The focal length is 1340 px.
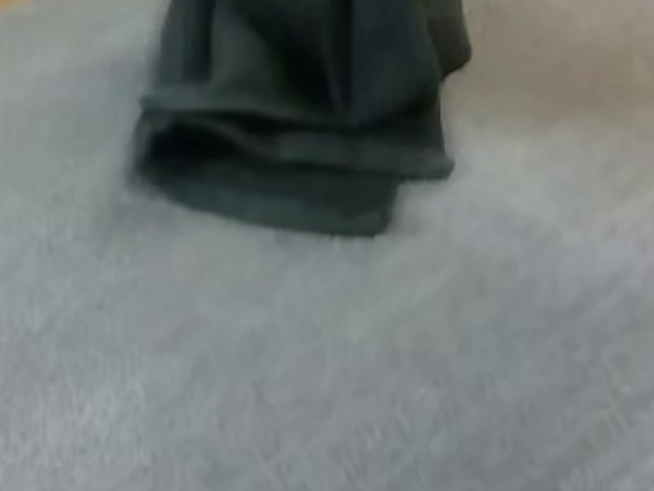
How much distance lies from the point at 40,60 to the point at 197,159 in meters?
0.122

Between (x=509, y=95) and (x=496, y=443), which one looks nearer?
(x=496, y=443)

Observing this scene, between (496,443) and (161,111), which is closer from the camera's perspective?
(496,443)

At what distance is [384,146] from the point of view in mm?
619

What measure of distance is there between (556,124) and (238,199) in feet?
0.539

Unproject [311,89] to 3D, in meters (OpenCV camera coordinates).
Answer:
(-0.007, -0.073, 0.634)

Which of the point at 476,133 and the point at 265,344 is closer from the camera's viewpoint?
the point at 265,344

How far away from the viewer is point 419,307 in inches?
21.84

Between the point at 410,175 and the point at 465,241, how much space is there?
0.046 meters

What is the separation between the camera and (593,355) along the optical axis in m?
0.537

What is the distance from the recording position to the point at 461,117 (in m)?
0.654

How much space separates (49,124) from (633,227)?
0.898ft

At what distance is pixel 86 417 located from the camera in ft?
1.655

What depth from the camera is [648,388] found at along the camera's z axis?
0.525 metres

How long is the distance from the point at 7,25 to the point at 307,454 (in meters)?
0.318

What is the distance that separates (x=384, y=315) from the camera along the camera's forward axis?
1.803 feet

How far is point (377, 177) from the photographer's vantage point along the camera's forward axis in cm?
60.8

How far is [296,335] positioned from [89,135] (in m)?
0.161

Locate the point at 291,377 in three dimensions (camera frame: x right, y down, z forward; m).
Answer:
(-0.014, 0.052, 0.523)

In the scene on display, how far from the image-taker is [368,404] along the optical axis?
1.686 feet

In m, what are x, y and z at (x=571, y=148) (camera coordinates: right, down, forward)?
(0.115, -0.046, 0.638)
